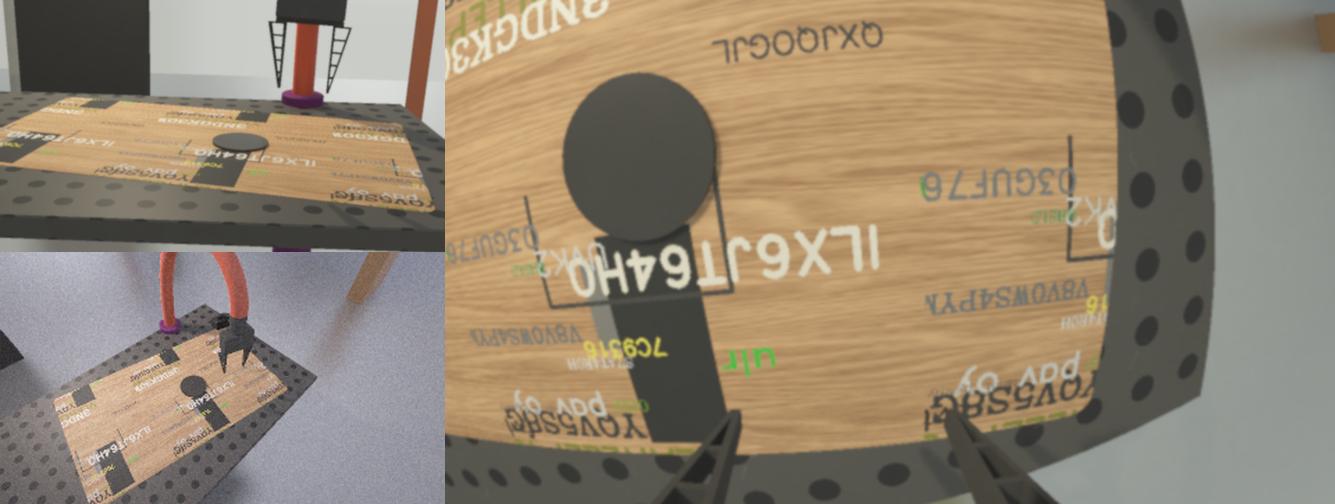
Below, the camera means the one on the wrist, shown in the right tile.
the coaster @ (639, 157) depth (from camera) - 0.195 m
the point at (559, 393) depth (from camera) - 0.224 m
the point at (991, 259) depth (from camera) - 0.241 m
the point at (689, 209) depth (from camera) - 0.206 m
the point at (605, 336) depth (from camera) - 0.219 m
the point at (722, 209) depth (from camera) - 0.213 m
